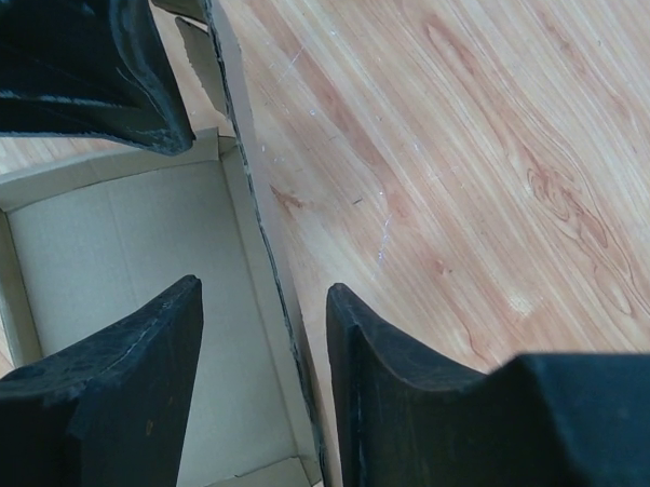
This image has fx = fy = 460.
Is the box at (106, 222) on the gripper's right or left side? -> left
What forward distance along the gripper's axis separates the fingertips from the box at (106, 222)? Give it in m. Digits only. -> 0.097
